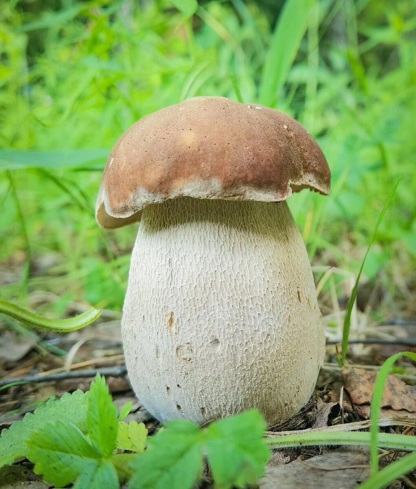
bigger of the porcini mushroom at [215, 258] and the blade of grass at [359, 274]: porcini mushroom
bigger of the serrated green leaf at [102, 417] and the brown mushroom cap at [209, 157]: brown mushroom cap
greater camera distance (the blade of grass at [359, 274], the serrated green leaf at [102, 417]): blade of grass
